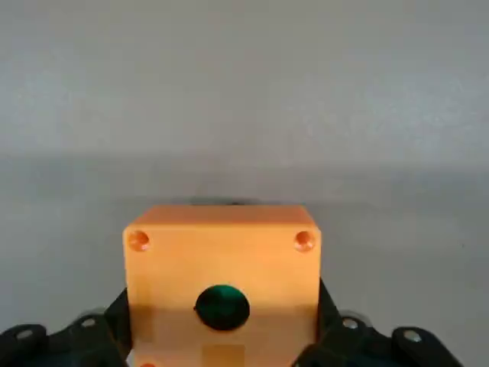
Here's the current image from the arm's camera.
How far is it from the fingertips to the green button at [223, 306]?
34 mm
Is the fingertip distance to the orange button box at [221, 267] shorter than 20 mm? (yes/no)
No
